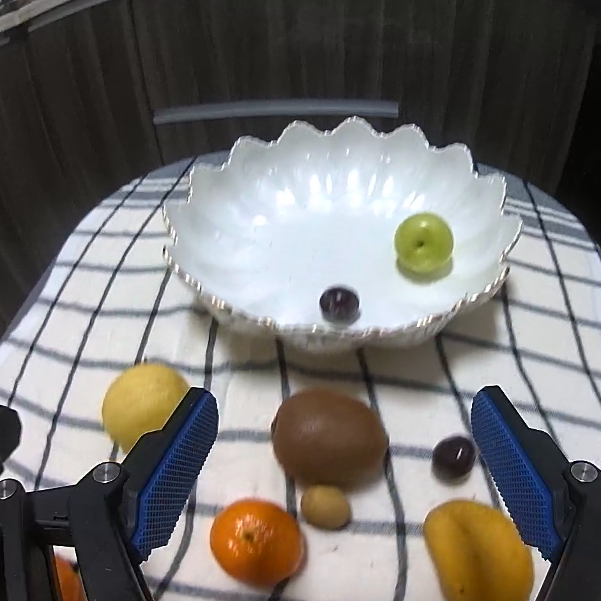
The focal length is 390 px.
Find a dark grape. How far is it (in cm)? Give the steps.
Location: (338, 302)
Endpoints: (319, 306), (359, 306)
Size in the image = 359 − 319 = 40 px
Physical size ≈ 2.9 cm
Distance from the camera = focal length × physical size ÷ size in the image = 390 × 2.9 ÷ 40 = 28.3 cm
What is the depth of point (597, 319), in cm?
29.7
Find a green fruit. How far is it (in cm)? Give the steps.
Location: (423, 241)
Endpoints: (424, 212), (424, 275)
Size in the image = 275 − 212 = 63 px
Physical size ≈ 5.0 cm
Distance from the camera = focal length × physical size ÷ size in the image = 390 × 5.0 ÷ 63 = 31.0 cm
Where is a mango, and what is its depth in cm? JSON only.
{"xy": [479, 559], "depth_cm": 14.7}
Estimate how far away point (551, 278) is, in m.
0.333
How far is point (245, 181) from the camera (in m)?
0.376
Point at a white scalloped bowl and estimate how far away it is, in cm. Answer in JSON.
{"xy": [223, 228], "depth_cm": 34.8}
